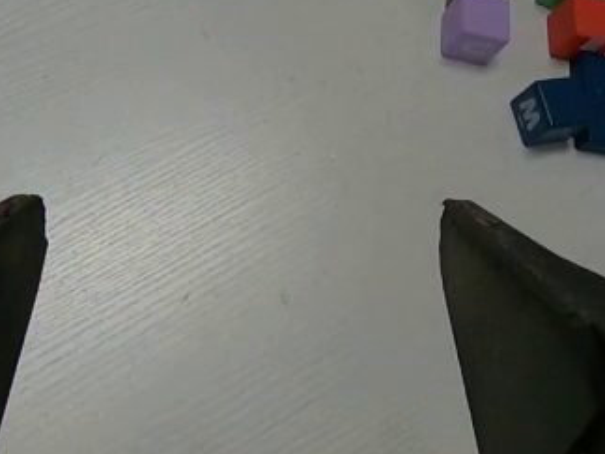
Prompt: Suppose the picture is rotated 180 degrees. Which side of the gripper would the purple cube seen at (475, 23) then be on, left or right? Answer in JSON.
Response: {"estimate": "left"}

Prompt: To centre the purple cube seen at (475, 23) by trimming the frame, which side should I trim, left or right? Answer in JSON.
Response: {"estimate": "left"}

